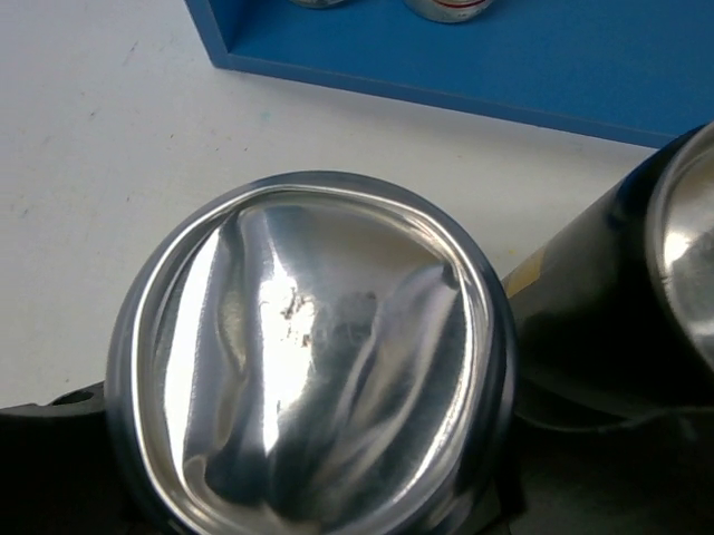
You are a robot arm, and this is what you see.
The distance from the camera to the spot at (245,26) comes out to 9.1 inches.
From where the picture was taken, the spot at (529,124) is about 9.1 inches away.
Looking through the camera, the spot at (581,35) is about 9.3 inches away.
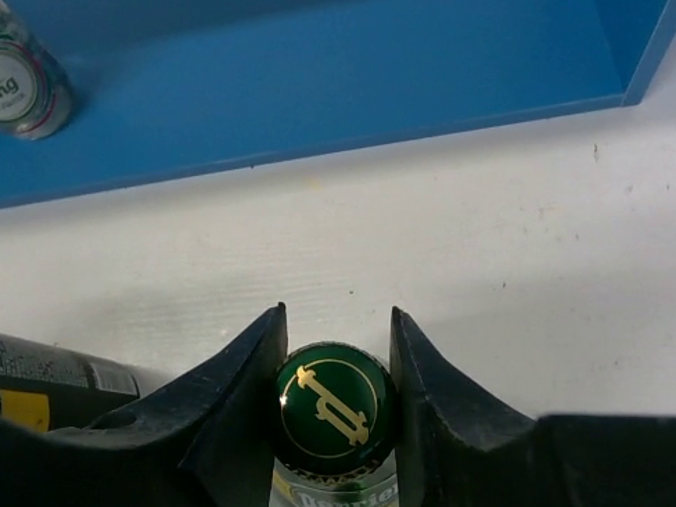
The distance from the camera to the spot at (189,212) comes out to 13.9 inches.
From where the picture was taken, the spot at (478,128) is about 13.1 inches away.
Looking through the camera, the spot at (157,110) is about 14.8 inches away.
